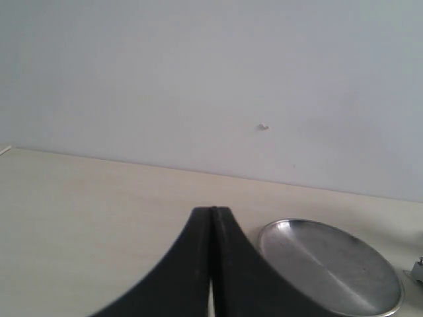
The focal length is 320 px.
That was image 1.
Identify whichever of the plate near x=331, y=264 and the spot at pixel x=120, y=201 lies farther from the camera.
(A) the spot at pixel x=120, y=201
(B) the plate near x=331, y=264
(A) the spot at pixel x=120, y=201

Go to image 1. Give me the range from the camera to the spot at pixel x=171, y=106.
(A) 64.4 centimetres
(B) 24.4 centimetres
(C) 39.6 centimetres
(A) 64.4 centimetres

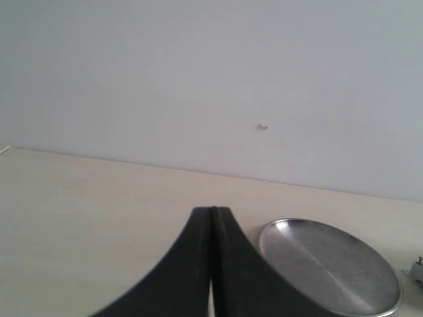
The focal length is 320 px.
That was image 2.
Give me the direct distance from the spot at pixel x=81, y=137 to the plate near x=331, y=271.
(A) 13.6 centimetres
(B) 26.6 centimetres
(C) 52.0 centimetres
(C) 52.0 centimetres

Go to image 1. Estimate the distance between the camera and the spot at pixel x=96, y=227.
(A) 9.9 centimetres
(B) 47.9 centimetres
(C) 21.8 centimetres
(B) 47.9 centimetres

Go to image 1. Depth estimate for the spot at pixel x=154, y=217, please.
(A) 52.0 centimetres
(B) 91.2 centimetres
(A) 52.0 centimetres

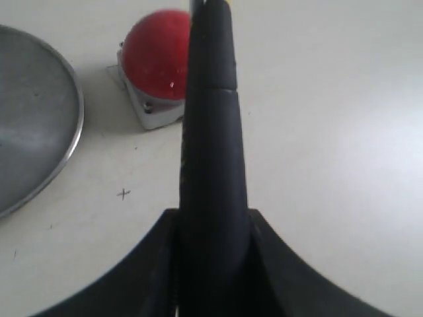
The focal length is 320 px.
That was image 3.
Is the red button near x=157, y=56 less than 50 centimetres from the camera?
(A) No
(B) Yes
(B) Yes

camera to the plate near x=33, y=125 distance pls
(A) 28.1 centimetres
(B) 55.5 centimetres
(A) 28.1 centimetres

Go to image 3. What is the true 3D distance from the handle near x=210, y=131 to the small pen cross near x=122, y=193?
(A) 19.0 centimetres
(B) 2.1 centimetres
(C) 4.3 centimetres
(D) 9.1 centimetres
(A) 19.0 centimetres

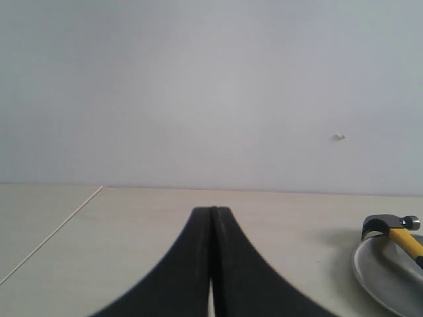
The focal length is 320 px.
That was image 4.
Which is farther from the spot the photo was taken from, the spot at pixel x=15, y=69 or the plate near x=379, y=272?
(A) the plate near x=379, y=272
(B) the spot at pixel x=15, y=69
(B) the spot at pixel x=15, y=69

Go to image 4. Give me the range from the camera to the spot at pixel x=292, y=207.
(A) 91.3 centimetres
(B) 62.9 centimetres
(B) 62.9 centimetres

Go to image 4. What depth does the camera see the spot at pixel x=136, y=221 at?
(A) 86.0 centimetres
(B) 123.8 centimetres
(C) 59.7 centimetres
(C) 59.7 centimetres

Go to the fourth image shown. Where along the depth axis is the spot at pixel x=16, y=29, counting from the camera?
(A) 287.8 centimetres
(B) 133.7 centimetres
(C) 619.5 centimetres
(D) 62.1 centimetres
(D) 62.1 centimetres

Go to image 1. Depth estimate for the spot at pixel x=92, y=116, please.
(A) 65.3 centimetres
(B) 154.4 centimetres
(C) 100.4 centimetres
(A) 65.3 centimetres

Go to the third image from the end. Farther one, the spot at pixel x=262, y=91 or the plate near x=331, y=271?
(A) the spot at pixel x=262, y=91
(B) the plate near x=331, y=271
(A) the spot at pixel x=262, y=91

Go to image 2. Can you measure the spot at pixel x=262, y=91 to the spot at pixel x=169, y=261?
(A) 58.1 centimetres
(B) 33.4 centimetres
(A) 58.1 centimetres

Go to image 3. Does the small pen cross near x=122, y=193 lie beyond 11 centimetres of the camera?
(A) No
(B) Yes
(B) Yes

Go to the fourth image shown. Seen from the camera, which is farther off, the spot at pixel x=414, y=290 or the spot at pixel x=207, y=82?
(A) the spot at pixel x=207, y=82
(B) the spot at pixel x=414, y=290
(A) the spot at pixel x=207, y=82

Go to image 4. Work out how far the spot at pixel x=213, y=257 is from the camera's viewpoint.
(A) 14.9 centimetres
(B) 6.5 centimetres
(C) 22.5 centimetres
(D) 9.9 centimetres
(D) 9.9 centimetres

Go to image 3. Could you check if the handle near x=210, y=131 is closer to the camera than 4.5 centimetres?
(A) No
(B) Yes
(A) No

